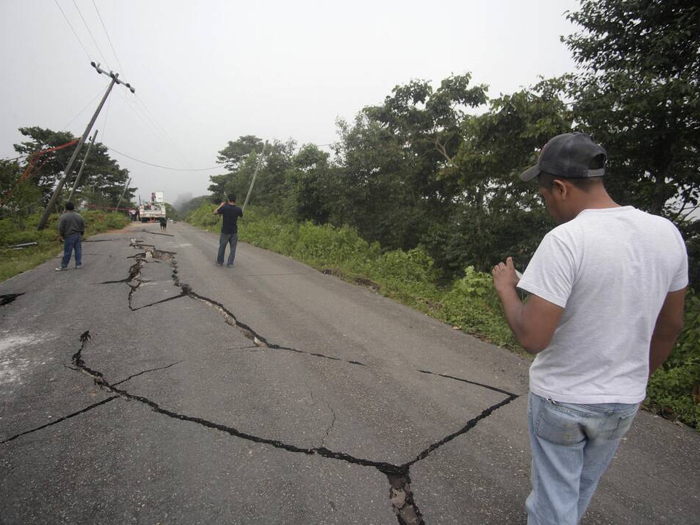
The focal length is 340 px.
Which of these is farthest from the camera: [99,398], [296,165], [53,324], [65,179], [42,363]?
[296,165]

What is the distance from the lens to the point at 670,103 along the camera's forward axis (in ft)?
17.6

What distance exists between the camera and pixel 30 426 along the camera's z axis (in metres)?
2.40

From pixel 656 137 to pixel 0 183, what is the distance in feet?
65.3

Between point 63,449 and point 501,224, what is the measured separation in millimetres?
9123

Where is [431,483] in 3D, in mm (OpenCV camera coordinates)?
(494, 1333, 2048)

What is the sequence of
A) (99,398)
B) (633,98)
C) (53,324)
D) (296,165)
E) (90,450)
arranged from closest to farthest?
1. (90,450)
2. (99,398)
3. (53,324)
4. (633,98)
5. (296,165)

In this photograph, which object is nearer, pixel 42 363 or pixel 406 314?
pixel 42 363

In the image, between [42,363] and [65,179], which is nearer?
[42,363]

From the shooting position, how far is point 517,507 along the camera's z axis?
1900mm

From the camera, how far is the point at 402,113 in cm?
1169

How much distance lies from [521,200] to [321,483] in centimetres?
868

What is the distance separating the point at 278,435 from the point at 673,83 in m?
7.12

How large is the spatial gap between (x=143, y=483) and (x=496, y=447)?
7.47 feet

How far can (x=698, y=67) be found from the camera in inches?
228

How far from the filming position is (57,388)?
2.89 meters

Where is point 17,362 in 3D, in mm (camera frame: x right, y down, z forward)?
(-3288, 985, 3350)

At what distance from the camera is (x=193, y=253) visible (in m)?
10.8

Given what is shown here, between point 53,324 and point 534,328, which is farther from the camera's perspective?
point 53,324

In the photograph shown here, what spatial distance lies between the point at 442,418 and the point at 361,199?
10.3m

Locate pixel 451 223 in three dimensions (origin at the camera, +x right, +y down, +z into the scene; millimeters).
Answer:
(3039, -1167, 10081)

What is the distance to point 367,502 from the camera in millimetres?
1889

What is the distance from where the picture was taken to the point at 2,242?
11479 mm
